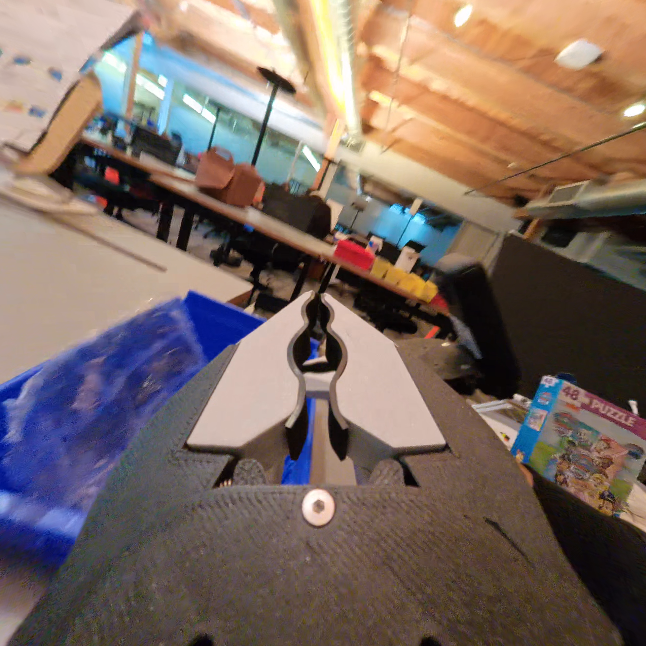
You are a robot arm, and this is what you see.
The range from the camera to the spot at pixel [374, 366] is 88 millimetres.
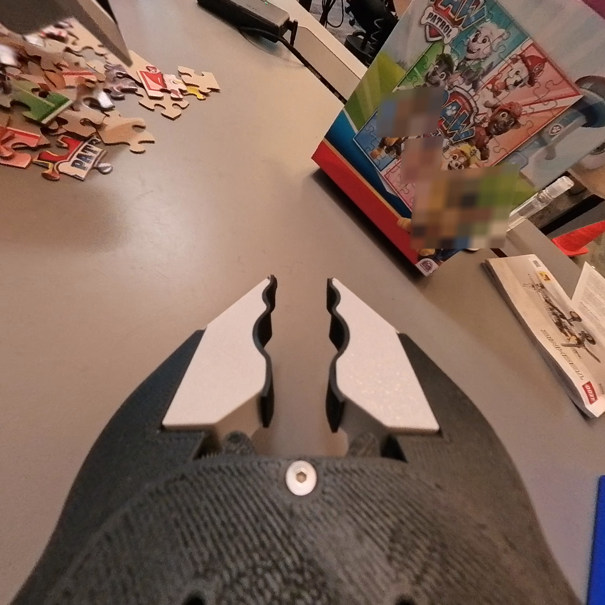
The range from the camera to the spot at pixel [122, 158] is 213 millimetres.
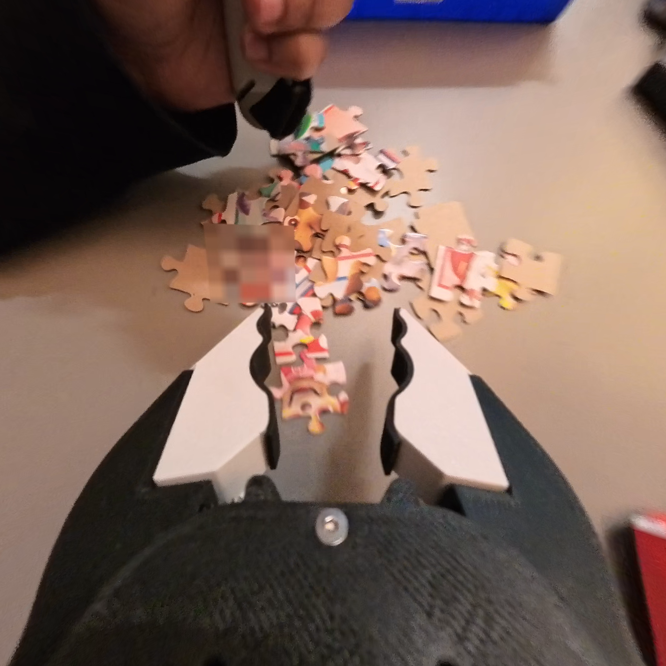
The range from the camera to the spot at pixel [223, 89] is 141 millimetres.
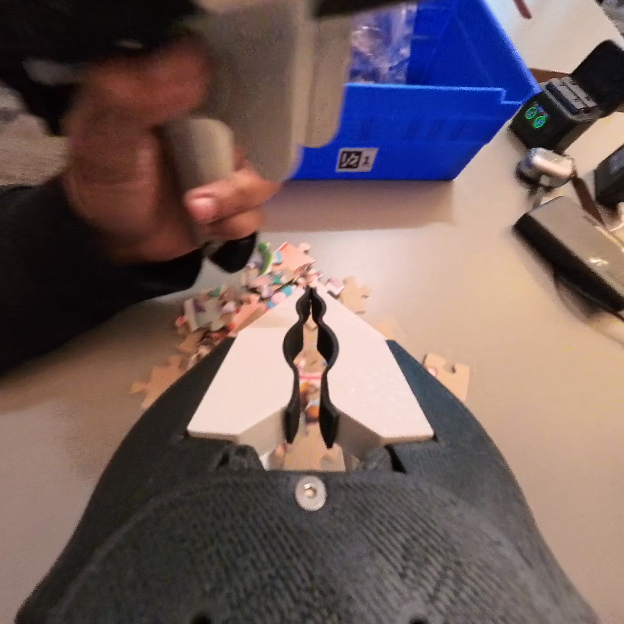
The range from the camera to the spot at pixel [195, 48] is 75 millimetres.
